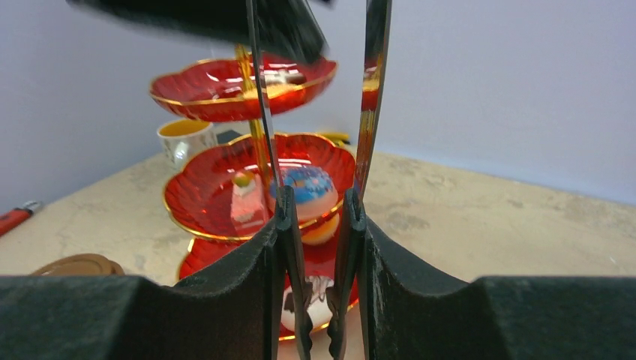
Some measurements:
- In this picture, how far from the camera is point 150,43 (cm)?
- 70.2 cm
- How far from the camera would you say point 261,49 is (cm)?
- 12.0 cm
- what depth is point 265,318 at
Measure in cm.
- 8.6 cm
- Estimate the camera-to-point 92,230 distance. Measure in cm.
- 50.5 cm
